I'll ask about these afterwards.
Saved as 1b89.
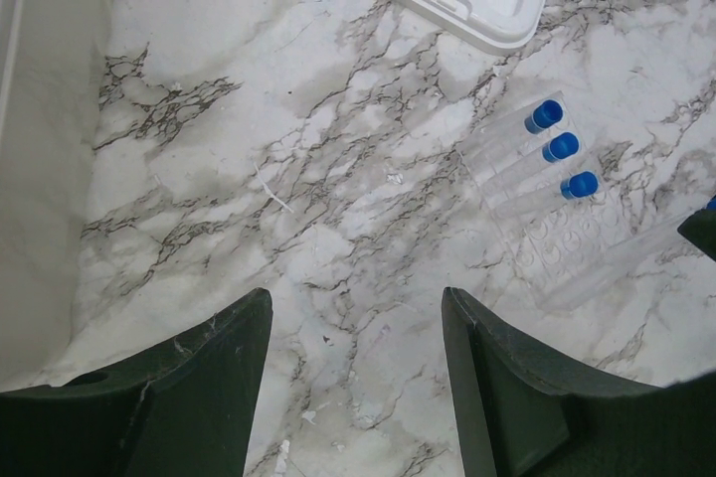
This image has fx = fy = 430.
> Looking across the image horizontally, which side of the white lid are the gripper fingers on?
left
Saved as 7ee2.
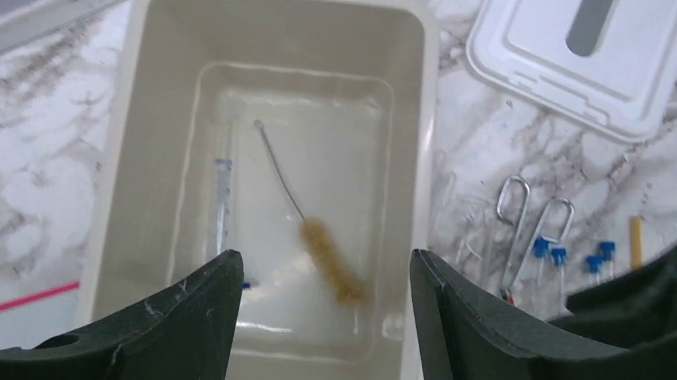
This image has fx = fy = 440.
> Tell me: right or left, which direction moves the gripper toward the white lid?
right
